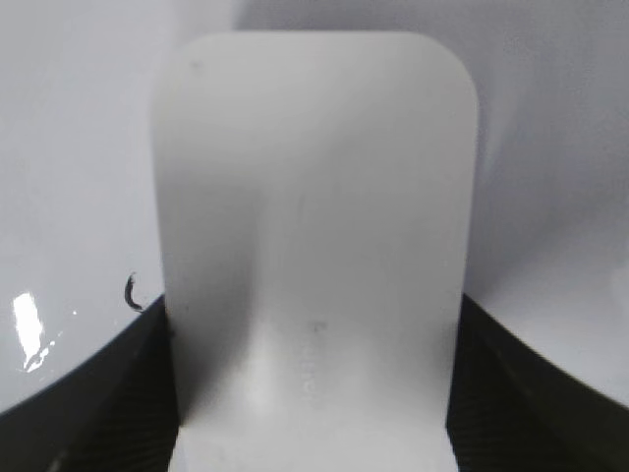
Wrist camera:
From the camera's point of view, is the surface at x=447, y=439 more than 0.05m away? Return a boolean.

true

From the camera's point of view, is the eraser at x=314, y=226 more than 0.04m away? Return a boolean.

true

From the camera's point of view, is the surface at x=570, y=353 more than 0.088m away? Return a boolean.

true

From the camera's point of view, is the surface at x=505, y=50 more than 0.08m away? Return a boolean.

true

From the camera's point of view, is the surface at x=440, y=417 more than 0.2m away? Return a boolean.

false

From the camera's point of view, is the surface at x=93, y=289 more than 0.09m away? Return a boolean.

true

